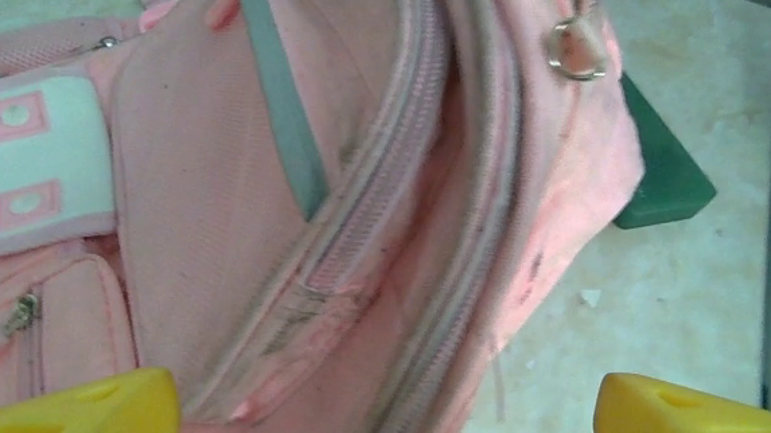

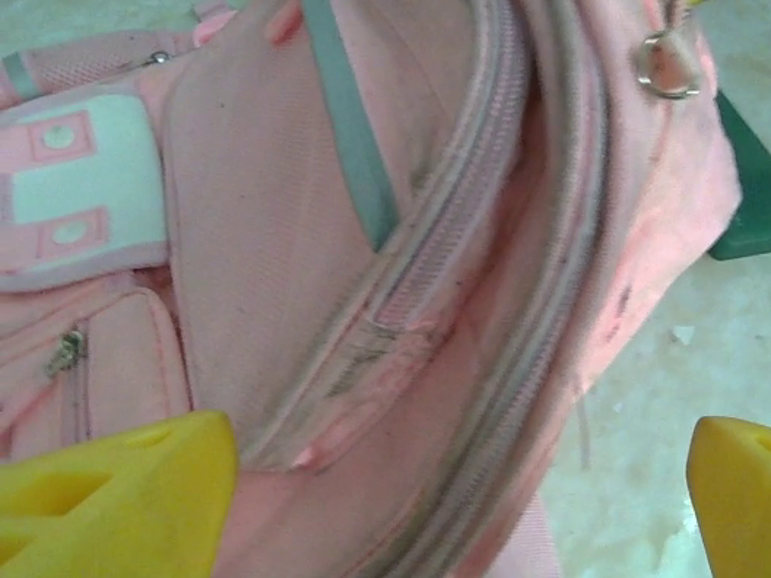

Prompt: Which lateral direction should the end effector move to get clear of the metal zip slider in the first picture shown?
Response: Right

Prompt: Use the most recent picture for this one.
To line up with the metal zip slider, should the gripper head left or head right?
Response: Left

